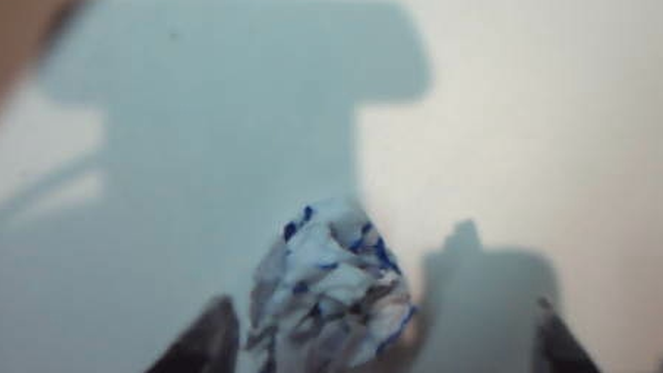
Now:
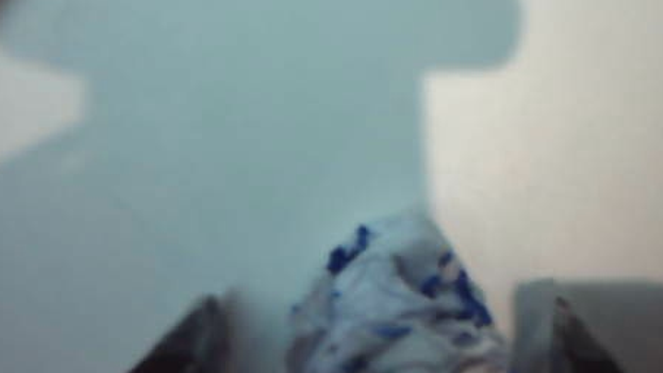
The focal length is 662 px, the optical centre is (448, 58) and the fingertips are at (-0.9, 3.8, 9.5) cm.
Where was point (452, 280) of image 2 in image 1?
[372, 244]
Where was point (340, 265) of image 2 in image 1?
[291, 233]
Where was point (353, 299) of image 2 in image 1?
[300, 253]
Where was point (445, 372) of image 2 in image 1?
[361, 291]
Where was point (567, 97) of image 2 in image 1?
[463, 121]
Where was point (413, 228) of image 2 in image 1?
[343, 205]
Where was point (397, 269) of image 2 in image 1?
[331, 234]
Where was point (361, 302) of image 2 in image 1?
[305, 256]
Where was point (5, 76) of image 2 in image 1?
[44, 113]
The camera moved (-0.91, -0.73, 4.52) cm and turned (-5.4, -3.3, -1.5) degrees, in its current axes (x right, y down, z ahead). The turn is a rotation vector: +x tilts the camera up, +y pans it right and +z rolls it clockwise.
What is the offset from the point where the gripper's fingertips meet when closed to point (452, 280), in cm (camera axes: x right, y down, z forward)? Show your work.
Same point in image 1: (372, 244)
Lens distortion: small
Corrected for the turn = (372, 244) rotated by (5.4, 3.3, 1.5) degrees = (408, 176)
Parallax in y = 176 - 280 = -104 px
Pixels from centre = 176 - 58 = 118 px
Depth = (focal length × move down - pixels from centre × move ahead) / parallax = (662 × (-0.73) - 118 × 4.52) / (-104) = (-483.26 - 533.36) / (-104) = -1016.62 / (-104) = 9.8 cm
Right of the camera = (x - centre x) × depth / focal length = (452 - 448) × 9.8 / 662 = 0.1 cm
Down from the camera = (y - centre y) × depth / focal length = (280 - 58) × 9.8 / 662 = 3.3 cm
Offset = (right, down, depth) - fingertips = (0.1, 3.3, 9.8) - (-0.9, 3.8, 9.5) = (1.0, -0.5, 0.3) cm
Between the fingers? maybe
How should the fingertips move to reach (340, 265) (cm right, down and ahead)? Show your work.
Same point in image 1: (291, 233)
Lens distortion: small
Corrected for the turn = (291, 233) rotated by (5.4, 3.3, 1.5) degrees = (330, 163)
Parallax in y = 163 - 265 = -102 px
Pixels from centre = 163 - 58 = 105 px
Depth = (focal length × move down - pixels from centre × move ahead) / parallax = (662 × (-0.73) - 105 × 4.52) / (-102) = (-483.26 - 474.6) / (-102) = -957.86 / (-102) = 9.4 cm
Right of the camera = (x - centre x) × depth / focal length = (340 - 448) × 9.4 / 662 = -1.5 cm
Down from the camera = (y - centre y) × depth / focal length = (265 - 58) × 9.4 / 662 = 2.9 cm
Offset = (right, down, depth) - fingertips = (-1.5, 2.9, 9.4) - (-0.9, 3.8, 9.5) = (-0.6, -0.9, -0.1) cm
Between the fingers? yes
